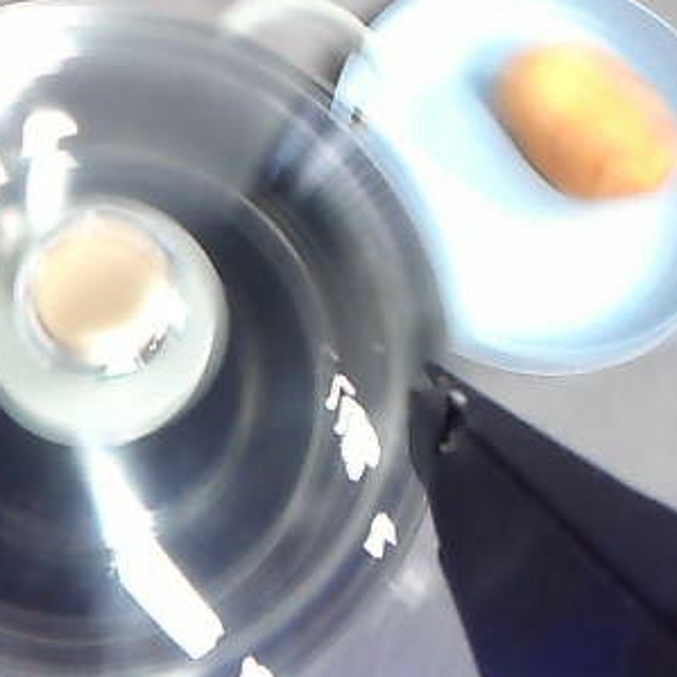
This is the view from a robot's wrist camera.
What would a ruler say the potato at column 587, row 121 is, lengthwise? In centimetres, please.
8.9 cm
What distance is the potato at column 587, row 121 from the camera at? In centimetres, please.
46.9 cm
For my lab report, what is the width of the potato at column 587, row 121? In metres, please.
0.063 m
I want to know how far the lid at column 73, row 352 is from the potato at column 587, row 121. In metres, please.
0.293 m
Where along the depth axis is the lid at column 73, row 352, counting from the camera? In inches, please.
11.0 in
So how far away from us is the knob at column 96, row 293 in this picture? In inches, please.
11.1 in
